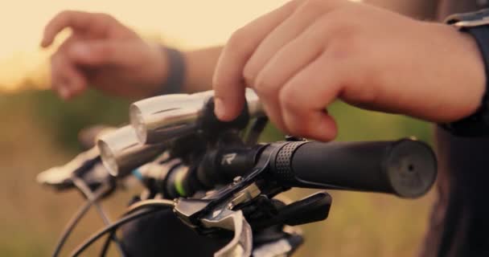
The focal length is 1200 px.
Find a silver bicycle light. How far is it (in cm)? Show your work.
Position in the image: (176, 115)
Endpoints: (131, 123), (258, 100)
Span in pixels = √((258 − 131)² + (123 − 100)²) = 129 px
True span ≈ 9.5 cm
Distance from the camera = focal length × true span / span in pixels = 1200 × 9.5 / 129 = 88.4 cm
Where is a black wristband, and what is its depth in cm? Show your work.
Position in the image: (174, 72)
Endpoints: (171, 93), (175, 49)
Span in pixels = √((175 − 171)² + (93 − 49)²) = 44 px
True span ≈ 4.5 cm
Distance from the camera = focal length × true span / span in pixels = 1200 × 4.5 / 44 = 122.7 cm
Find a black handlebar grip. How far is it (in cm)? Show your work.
Position in the image: (357, 166)
Endpoints: (270, 163), (436, 169)
Span in pixels = √((436 − 270)² + (169 − 163)²) = 166 px
True span ≈ 9.8 cm
Distance from the camera = focal length × true span / span in pixels = 1200 × 9.8 / 166 = 70.8 cm
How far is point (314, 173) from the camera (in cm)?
76.3
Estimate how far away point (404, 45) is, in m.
0.699
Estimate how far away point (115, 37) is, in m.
1.154
